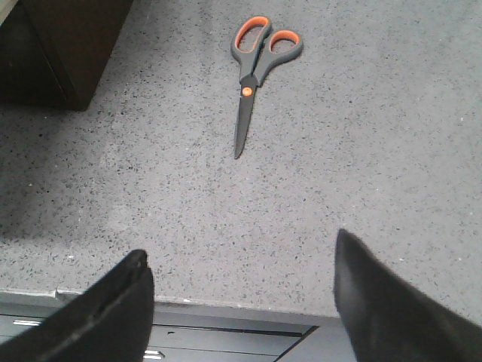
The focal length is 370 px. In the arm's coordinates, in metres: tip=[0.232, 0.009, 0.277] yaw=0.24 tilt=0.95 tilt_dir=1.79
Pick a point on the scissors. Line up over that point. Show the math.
Scissors: at (257, 63)
Going straight down, the gripper lands at: (241, 357)
Gap right in the picture: about 0.021 m
Gap up in the picture: about 0.286 m
Picture right, in the arm's axes = (cos(yaw), sin(yaw)) = (cos(0.24), sin(0.24)) = (0.971, 0.238)
Picture up, in the arm's axes = (-sin(yaw), cos(yaw)) = (-0.238, 0.971)
Move = gap right * picture right + gap up * picture up = 0.021 * (0.971, 0.238) + 0.286 * (-0.238, 0.971) = (-0.048, 0.283) m
Goal = tip + move = (0.232, 0.009) + (-0.048, 0.283) = (0.184, 0.292) m
Length of the move = sqrt((-0.048)^2 + 0.283^2) = 0.287 m
Lined up to begin with (within 0.02 m)? 0.287 >= 0.02, so no
